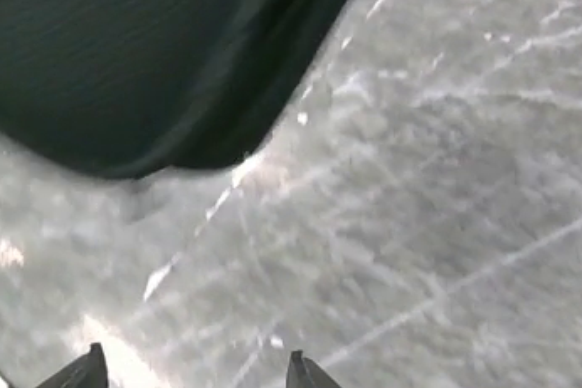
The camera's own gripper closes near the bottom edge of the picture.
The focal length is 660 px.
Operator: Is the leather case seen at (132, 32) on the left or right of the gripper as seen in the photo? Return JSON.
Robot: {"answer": "left"}
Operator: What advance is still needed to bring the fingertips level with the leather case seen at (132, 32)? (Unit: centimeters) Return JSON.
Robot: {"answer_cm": 4.2}
